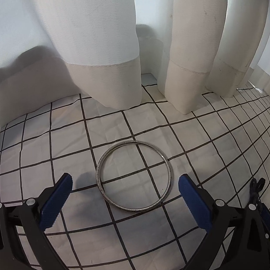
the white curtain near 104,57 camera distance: 96 millimeters
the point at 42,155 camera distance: 123 millimeters
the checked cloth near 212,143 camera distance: 151 millimeters
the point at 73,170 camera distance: 120 millimeters
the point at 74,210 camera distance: 99 millimeters
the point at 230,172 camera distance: 131 millimeters
